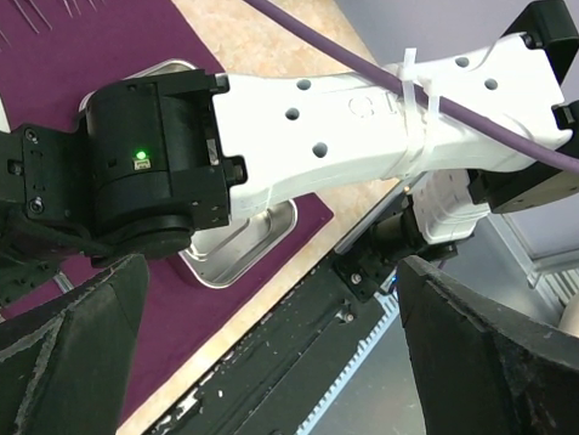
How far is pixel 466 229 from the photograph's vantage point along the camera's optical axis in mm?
513

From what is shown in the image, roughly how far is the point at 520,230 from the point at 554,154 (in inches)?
27.89

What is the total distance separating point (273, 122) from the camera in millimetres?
225

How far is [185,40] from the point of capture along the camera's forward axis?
602mm

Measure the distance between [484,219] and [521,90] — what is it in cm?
65.8

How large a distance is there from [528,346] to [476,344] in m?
0.013

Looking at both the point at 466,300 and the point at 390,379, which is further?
the point at 390,379

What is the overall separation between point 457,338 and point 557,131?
0.186 metres

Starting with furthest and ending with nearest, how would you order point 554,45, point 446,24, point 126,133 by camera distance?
1. point 446,24
2. point 554,45
3. point 126,133

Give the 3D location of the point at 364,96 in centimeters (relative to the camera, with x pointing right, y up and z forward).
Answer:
(3.7, 6.0, 23.4)

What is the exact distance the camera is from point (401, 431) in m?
0.605

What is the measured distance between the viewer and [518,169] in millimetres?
290

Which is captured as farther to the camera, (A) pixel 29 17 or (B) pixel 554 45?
(A) pixel 29 17

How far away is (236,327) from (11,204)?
352 millimetres

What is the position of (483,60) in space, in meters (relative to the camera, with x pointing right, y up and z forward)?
(0.102, 0.082, 0.250)

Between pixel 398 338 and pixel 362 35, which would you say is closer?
pixel 398 338

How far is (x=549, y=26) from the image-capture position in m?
0.254

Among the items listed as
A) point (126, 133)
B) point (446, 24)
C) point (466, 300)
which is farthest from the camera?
point (446, 24)

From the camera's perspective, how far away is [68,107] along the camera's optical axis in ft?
1.613

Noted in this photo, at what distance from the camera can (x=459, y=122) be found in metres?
0.239

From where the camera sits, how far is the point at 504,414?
82 mm

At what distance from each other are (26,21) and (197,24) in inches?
8.45

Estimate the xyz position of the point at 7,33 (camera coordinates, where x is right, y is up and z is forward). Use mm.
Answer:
(-297, 194, 478)
